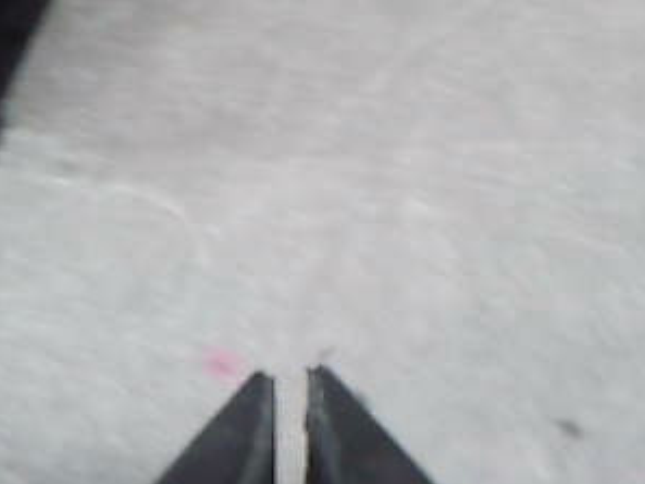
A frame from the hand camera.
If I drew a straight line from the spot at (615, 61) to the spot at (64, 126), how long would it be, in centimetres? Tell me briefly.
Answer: Looks like 19.3 centimeters.
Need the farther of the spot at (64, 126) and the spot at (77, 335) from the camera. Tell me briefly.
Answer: The spot at (64, 126), it's more distant.
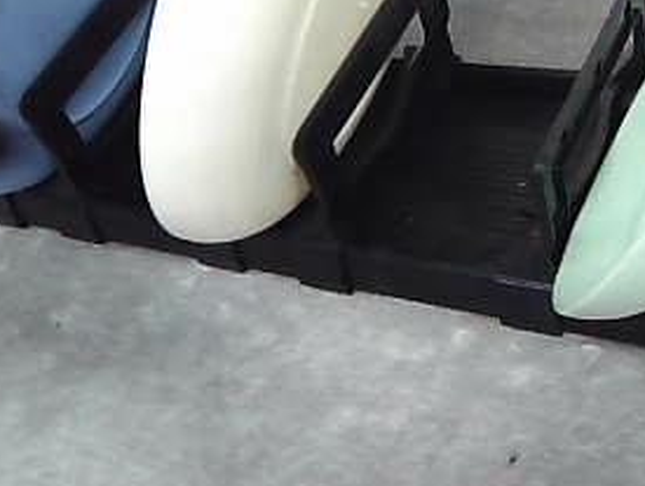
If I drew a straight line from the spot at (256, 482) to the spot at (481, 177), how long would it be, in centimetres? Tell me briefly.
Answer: Looks like 14.9 centimeters.
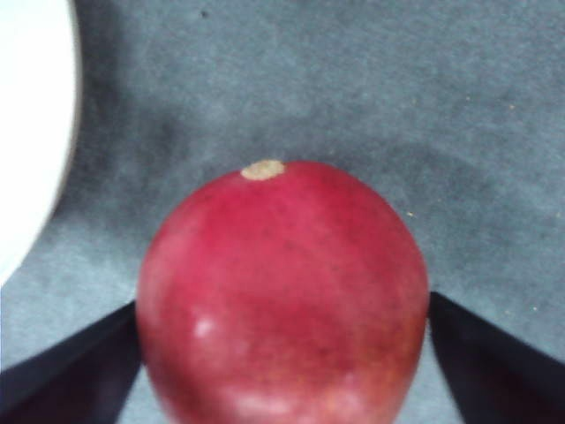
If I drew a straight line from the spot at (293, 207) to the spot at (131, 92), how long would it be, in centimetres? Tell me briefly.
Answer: Looks like 8.6 centimeters.
